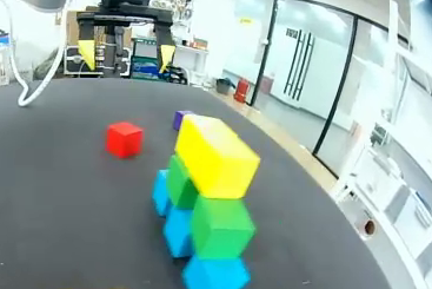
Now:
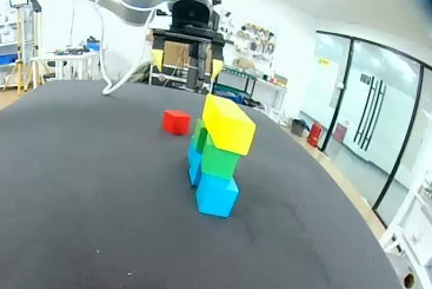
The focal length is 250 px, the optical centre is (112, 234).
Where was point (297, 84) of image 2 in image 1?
[218, 45]
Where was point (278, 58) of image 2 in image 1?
[196, 22]
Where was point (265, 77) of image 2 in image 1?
[184, 42]
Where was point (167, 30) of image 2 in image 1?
[96, 12]
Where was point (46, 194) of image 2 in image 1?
out of view
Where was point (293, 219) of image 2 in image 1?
[293, 260]
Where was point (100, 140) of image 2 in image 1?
[30, 197]
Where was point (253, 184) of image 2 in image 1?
hidden
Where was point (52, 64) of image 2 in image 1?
out of view
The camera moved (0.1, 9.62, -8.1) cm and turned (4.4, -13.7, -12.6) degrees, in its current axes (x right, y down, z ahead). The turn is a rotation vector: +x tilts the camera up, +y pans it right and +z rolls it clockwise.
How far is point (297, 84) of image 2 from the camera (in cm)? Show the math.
In image 1: (218, 45)
Lens distortion: too large to triangulate
Depth by eye ≈ 314.4 cm
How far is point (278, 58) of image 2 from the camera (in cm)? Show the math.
In image 1: (196, 22)
Lens distortion: too large to triangulate
Depth by eye ≈ 294.3 cm
